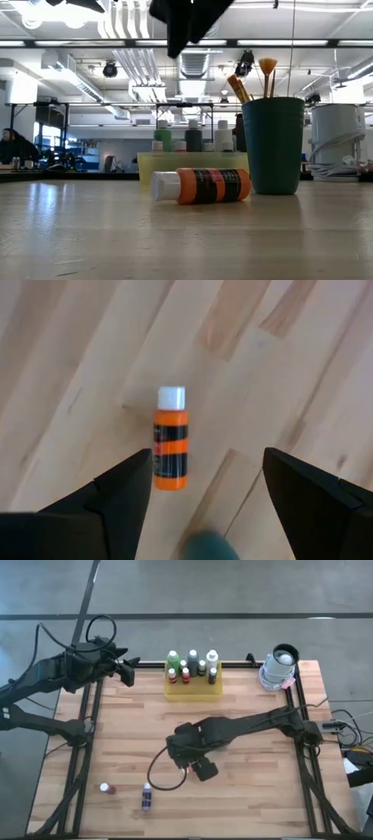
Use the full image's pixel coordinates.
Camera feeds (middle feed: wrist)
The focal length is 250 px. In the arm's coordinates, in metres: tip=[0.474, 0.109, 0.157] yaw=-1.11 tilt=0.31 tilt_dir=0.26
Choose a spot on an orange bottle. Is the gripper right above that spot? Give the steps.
Orange bottle: at (170, 440)
Where the gripper would land: (190, 426)
Gap right in the picture ~ -0.021 m
Gap up in the picture ~ -0.011 m
Picture right, in the arm's axes = (cos(yaw), sin(yaw)) = (cos(-1.11), sin(-1.11)) = (0.445, -0.896)
Picture up, in the arm's axes = (-sin(yaw), cos(yaw)) = (0.896, 0.445)
Move = gap right * picture right + gap up * picture up = -0.021 * (0.445, -0.896) + (-0.011) * (0.896, 0.445) = (-0.019, 0.014) m
New position = tip + move = (0.474, 0.109) + (-0.019, 0.014) = (0.455, 0.123) m
Distance to move = sqrt((-0.019)**2 + 0.014**2) = 0.024 m
Lined up (within 0.02 m)? 0.024 >= 0.02, so no
